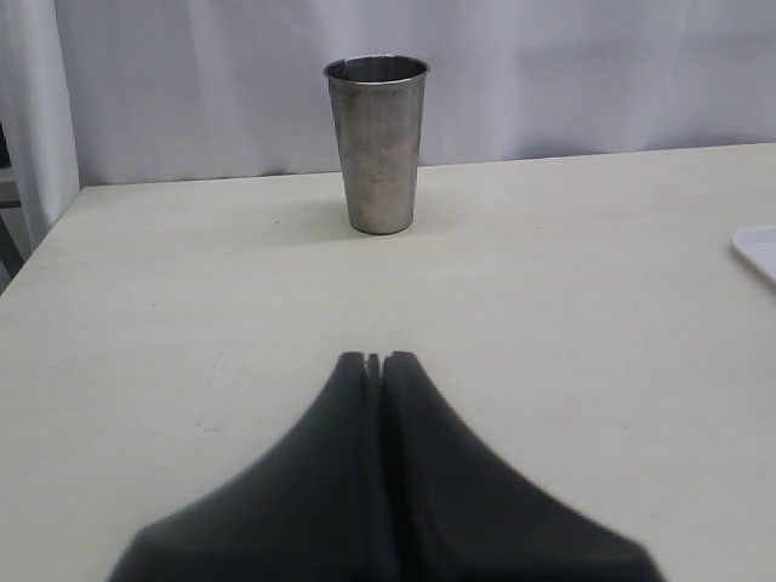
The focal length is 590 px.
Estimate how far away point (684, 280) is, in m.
0.472
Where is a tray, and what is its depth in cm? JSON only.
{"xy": [759, 249], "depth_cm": 50.4}
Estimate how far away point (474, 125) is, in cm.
67.2
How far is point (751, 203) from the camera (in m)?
0.581
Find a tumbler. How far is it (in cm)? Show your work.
Location: (378, 141)
Edge pixels: (376, 56), (376, 234)
Apparent size = 234 - 56 = 178 px
Actual size ~ 15.9 cm
Depth = focal length * actual size / apparent size = 590 * 15.9 / 178 = 52.7 cm
